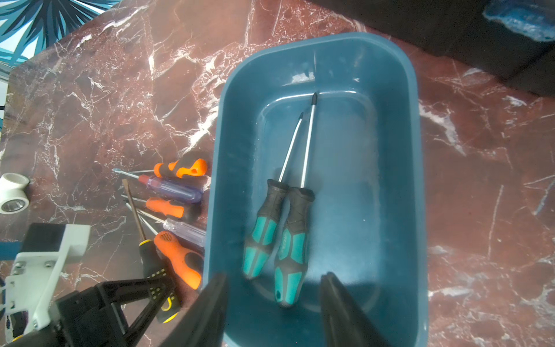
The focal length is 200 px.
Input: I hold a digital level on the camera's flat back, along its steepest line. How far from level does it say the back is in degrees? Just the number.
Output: 19
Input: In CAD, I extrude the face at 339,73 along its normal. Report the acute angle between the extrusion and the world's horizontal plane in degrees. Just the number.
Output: 6
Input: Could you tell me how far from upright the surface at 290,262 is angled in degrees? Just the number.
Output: 82
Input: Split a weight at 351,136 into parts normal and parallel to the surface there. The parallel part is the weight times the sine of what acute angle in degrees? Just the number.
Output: 1
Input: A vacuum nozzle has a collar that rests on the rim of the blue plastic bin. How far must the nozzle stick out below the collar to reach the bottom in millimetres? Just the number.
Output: 62
